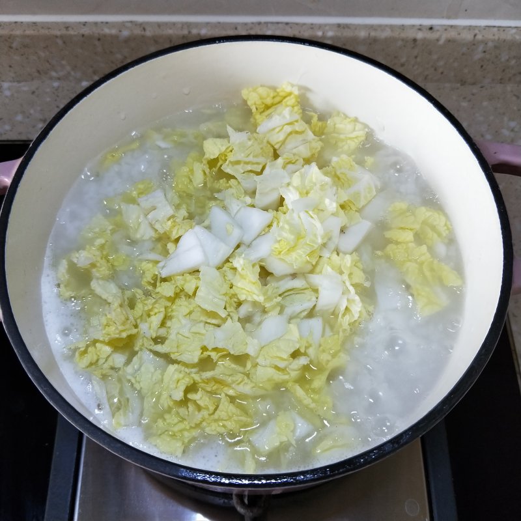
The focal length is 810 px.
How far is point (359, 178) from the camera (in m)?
0.413
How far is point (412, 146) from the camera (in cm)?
42.4
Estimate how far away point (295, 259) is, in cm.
38.1
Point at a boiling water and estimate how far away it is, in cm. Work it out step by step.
Pixel: (374, 348)
Endpoints: (48, 247), (445, 364)
Apparent size = √((445 - 48)² + (364 - 247)²) = 414 px
True size ≈ 19.3 cm
Depth = focal length · true size / apparent size = 810 · 19.3 / 414 = 37.8 cm
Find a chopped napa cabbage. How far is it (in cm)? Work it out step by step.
Pixel: (242, 279)
Endpoints: (115, 425), (366, 129)
Apparent size = √((366 - 115)² + (425 - 129)²) = 388 px
True size ≈ 18.3 cm
Depth = focal length · true size / apparent size = 810 · 18.3 / 388 = 38.2 cm
